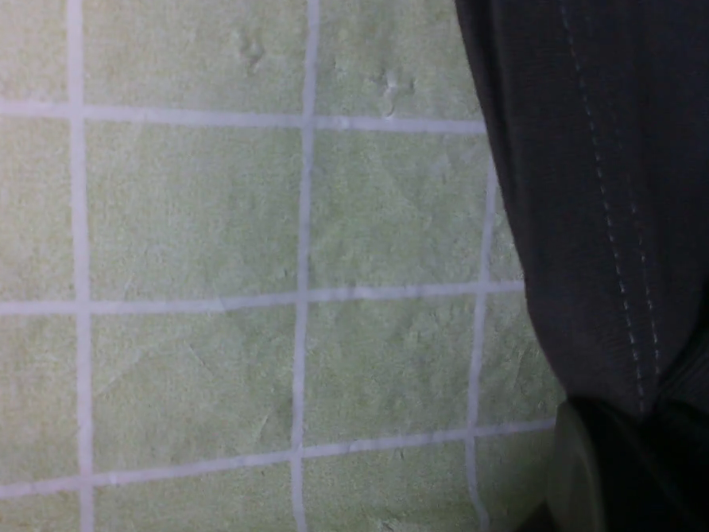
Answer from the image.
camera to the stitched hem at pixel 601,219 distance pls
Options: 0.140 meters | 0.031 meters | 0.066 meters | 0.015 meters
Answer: 0.140 meters
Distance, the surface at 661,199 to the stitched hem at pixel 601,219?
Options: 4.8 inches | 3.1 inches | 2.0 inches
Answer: 2.0 inches
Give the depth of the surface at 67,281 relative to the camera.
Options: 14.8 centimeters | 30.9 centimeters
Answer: 14.8 centimeters
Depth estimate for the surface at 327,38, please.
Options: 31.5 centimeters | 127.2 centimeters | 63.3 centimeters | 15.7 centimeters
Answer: 15.7 centimeters
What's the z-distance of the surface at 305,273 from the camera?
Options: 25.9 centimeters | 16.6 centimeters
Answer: 16.6 centimeters
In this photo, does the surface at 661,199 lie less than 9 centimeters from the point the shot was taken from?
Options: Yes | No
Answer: No
